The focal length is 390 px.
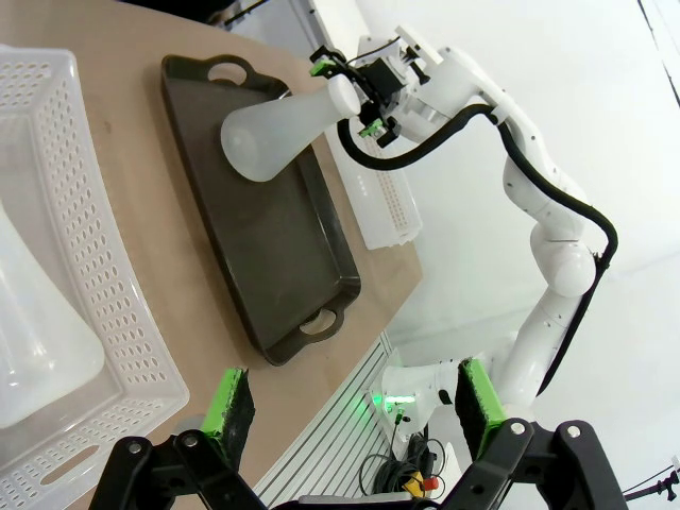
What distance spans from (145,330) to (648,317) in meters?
1.875

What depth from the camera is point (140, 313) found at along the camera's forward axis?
247 millimetres

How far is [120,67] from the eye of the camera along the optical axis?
0.342 metres

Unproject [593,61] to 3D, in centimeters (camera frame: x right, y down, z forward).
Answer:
(100.4, -78.7, 113.8)

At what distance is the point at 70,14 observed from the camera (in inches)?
11.07

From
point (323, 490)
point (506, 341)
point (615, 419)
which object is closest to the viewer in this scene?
point (323, 490)

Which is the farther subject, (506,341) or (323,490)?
(506,341)

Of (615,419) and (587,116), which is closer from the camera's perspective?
(587,116)

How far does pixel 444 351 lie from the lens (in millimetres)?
1851

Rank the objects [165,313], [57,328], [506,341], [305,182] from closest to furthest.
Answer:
[57,328] < [165,313] < [305,182] < [506,341]

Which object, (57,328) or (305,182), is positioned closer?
(57,328)

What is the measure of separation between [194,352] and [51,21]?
1.267 ft

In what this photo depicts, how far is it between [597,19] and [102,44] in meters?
1.656

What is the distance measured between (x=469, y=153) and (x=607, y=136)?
0.601 m

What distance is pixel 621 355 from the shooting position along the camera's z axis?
1414 mm

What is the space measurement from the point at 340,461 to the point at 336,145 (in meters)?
0.680

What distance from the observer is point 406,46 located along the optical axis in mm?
471

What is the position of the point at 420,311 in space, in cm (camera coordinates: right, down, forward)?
(39.1, 25.1, 182.8)

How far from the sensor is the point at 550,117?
129.7cm

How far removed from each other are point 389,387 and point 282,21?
5.639 ft

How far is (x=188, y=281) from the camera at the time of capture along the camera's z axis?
37.4 centimetres

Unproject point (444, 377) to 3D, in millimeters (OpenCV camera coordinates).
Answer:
(279, 313, 966)

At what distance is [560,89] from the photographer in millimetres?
1240
